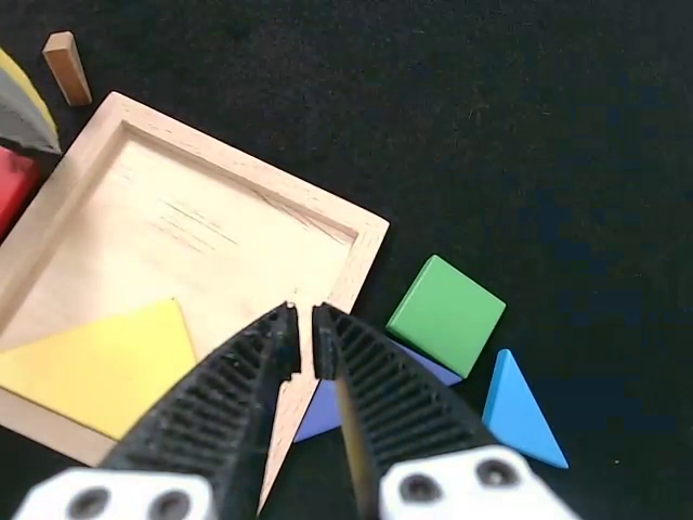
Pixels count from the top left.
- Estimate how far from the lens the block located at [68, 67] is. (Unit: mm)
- 177 millimeters
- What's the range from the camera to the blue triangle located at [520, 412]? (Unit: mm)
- 186 millimeters
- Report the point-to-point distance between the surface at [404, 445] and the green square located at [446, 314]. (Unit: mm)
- 110 millimeters
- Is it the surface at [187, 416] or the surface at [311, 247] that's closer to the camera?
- The surface at [187, 416]
